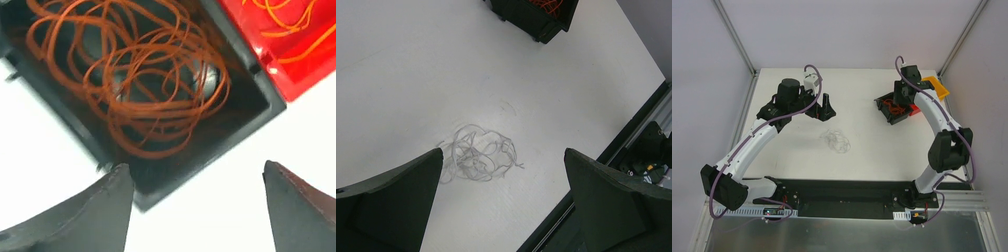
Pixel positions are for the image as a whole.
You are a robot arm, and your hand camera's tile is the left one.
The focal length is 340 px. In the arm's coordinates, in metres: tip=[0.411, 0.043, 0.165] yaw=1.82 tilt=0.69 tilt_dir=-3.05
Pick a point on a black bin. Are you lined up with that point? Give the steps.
Black bin: at (182, 165)
Spot straight below the gripper: (180, 119)
Gap right in the image ≈ -0.002 m
Gap up in the image ≈ -0.022 m
Image right, in the arm's axes = (cos(yaw), sin(yaw)) = (cos(1.82), sin(1.82)) = (-0.247, 0.969)
Image up, in the arm's axes = (-sin(yaw), cos(yaw)) = (-0.969, -0.247)
Move = gap right × image right + gap up × image up = -0.002 × (-0.247, 0.969) + (-0.022) × (-0.969, -0.247) = (0.022, 0.003) m
Goal = tip + move = (0.411, 0.043) + (0.022, 0.003) = (0.433, 0.046) m
Length of the move = √(0.022² + 0.003²) = 0.022 m
Lined up (within 0.02 m)? 0.022 ≥ 0.02, so no
